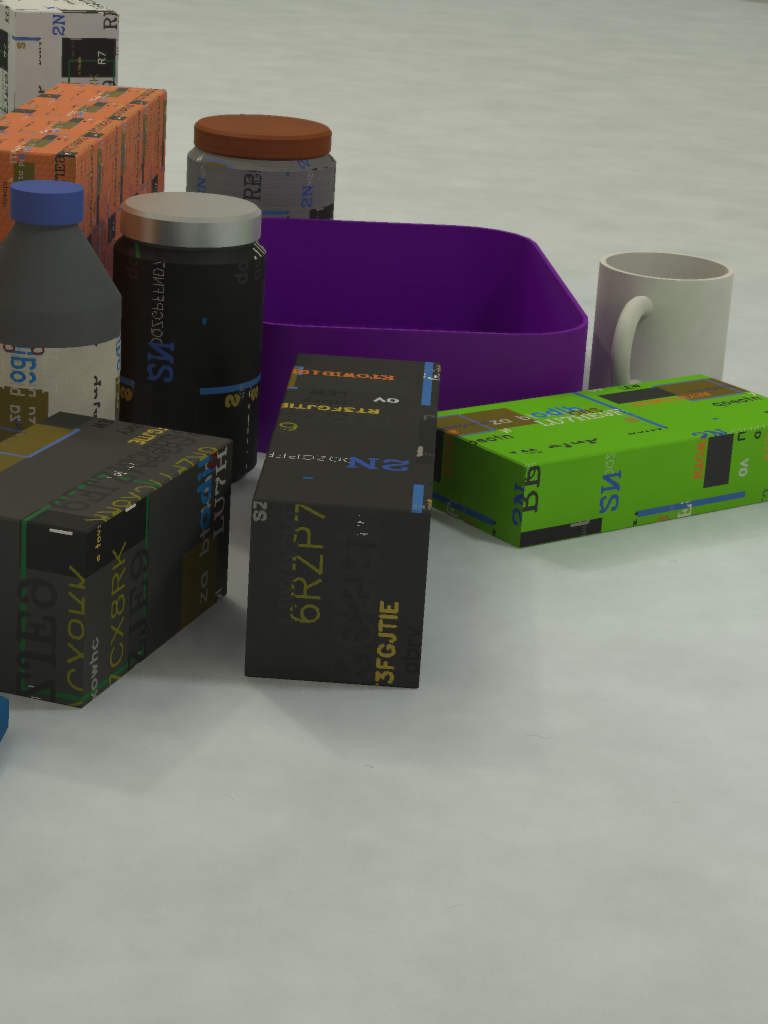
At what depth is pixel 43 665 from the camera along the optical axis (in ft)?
2.629

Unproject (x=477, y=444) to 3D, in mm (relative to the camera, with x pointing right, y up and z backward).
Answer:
(41, 30, -1007)

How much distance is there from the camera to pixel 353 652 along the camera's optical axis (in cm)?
83.3

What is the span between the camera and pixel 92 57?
1.324 m

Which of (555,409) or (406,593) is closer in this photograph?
(406,593)

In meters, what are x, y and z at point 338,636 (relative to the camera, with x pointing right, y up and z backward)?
(-0.017, -0.045, -0.831)

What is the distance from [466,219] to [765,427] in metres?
0.669

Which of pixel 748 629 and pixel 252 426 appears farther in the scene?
pixel 252 426

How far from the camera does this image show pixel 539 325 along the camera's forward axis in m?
1.271

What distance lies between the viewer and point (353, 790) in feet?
2.467

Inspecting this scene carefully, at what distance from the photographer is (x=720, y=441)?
1.047 m

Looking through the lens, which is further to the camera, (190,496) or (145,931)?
(190,496)

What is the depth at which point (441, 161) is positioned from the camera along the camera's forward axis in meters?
1.934

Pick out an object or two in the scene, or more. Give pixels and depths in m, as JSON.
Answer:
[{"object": "box", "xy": [601, 459], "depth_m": 1.005}]

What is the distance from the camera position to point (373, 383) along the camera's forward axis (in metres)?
0.976

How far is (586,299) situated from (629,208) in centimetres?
33.4

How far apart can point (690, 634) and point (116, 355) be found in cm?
26.3

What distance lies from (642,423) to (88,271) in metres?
0.276
